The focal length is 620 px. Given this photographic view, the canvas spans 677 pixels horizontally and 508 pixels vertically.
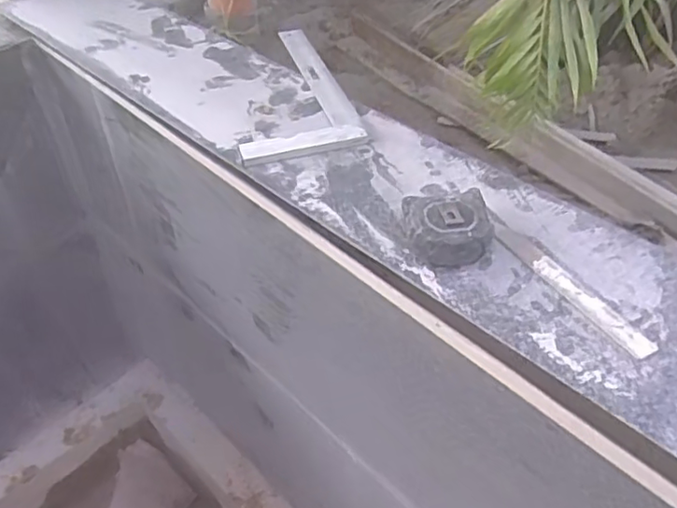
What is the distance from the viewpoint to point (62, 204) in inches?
50.18

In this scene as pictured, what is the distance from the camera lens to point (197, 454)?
1.598 m

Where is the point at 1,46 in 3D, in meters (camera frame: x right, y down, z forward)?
(-0.593, -0.366, 1.061)

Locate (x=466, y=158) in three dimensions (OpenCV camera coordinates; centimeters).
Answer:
(15.5, -11.6, 75.8)

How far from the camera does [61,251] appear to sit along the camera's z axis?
1358 millimetres

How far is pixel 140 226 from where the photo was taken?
1.154 meters

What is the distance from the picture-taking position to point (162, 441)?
167.2 cm

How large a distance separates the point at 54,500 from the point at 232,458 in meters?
0.490

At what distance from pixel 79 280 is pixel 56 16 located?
600 millimetres

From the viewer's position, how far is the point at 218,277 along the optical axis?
0.997 metres

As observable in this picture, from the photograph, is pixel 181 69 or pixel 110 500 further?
pixel 110 500

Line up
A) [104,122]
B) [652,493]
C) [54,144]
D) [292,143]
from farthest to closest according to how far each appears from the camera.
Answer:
[54,144], [104,122], [292,143], [652,493]

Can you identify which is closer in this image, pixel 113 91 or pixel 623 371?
pixel 623 371

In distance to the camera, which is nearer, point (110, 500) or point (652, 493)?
point (652, 493)

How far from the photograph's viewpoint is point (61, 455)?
155.3 cm

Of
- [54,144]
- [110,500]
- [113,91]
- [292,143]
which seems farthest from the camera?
[110,500]

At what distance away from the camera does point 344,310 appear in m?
0.756

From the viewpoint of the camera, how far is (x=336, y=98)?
0.863 metres

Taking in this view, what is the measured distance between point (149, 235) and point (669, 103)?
2.968 ft

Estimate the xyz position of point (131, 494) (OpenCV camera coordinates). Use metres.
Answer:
(-0.562, 0.652, 1.651)

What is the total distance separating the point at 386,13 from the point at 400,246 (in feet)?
2.824

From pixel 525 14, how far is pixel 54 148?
0.907 meters

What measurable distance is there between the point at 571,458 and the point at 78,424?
1.362 meters
